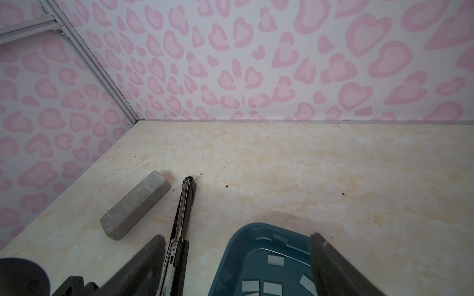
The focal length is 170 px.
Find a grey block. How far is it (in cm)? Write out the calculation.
Pixel: (132, 207)
Edges: (124, 195), (144, 215)
Size in the image = √((144 − 124)² + (215 − 195)²) = 28 px
Actual size ≈ 6.9 cm
Distance = focal length × actual size ÷ size in the image = 170 × 6.9 ÷ 28 = 41.9 cm
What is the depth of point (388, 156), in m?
0.351
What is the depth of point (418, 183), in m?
0.301
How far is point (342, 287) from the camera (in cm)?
6.4
